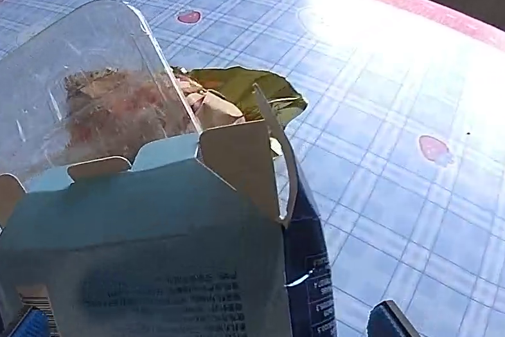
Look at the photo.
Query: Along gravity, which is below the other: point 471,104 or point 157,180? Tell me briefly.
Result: The one that's lower is point 471,104.
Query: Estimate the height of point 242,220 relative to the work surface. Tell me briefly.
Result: Measured up from the work surface, point 242,220 is at 11.9 centimeters.
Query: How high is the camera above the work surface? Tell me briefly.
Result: The camera is 21.0 centimeters above the work surface.
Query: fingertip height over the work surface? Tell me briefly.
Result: To bring its tips level with the work surface, the hand must descend 8.3 centimeters.
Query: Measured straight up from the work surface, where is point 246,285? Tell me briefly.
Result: Point 246,285 is 11.0 centimeters above the work surface.
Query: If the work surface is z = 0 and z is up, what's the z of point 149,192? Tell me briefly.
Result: Point 149,192 is 11.6 centimeters above the work surface.
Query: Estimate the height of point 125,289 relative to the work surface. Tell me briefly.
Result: Relative to the work surface, the height of point 125,289 is 10.2 centimeters.
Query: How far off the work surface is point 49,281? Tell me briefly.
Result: Relative to the work surface, the height of point 49,281 is 9.7 centimeters.
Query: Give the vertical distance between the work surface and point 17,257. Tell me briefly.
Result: Relative to the work surface, the height of point 17,257 is 10.0 centimeters.
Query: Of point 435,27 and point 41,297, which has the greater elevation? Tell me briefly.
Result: Of point 435,27 and point 41,297, point 41,297 is higher.
